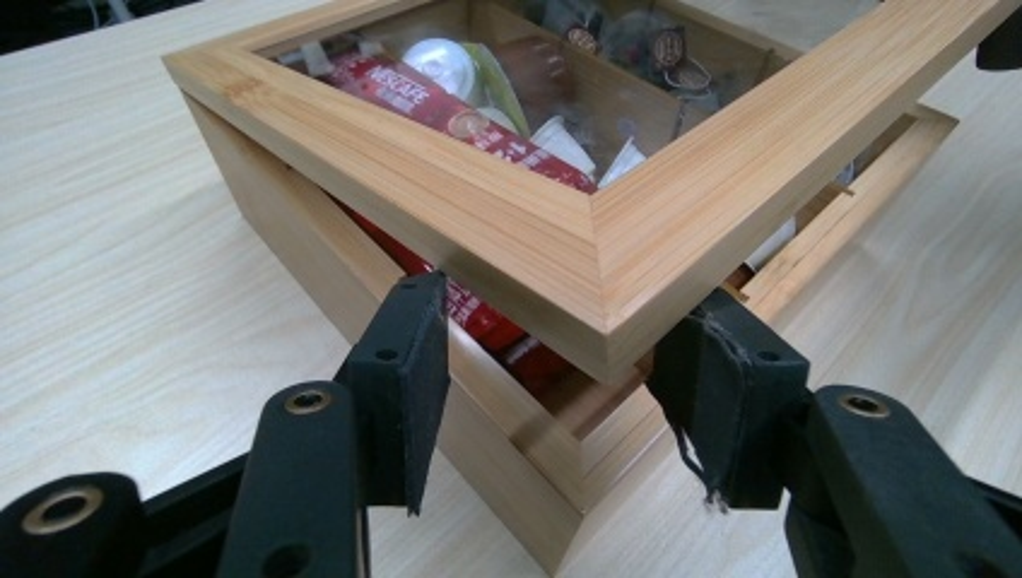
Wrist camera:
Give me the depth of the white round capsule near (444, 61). Approximately 24.0 centimetres.
